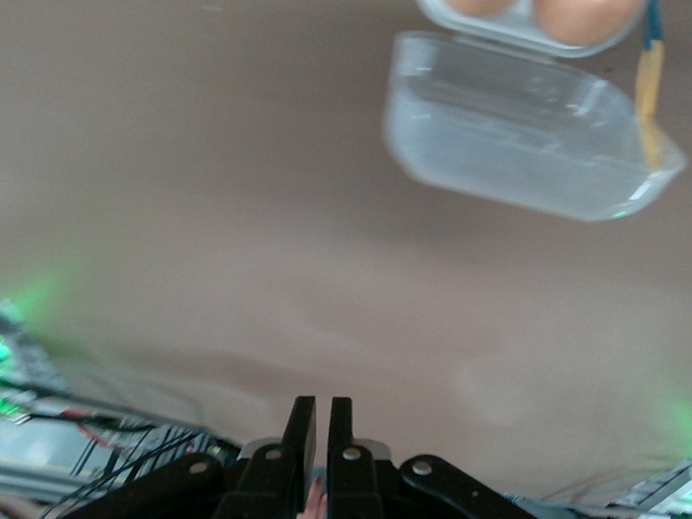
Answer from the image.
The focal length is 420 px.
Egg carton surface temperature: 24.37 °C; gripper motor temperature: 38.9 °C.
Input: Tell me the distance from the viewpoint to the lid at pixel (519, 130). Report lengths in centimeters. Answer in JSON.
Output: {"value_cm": 24.0}
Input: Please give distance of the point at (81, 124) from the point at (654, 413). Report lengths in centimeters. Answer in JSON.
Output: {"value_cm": 60.8}
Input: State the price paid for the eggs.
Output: I can't tell what the eggs cost from the photo.
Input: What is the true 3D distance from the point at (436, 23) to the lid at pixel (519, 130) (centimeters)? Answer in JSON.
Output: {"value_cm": 7.5}
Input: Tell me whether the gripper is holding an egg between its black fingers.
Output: No, there is no egg between the gripper's fingers.
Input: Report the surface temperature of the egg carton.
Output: 24.37 °C
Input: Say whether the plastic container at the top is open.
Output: Yes, it's open.
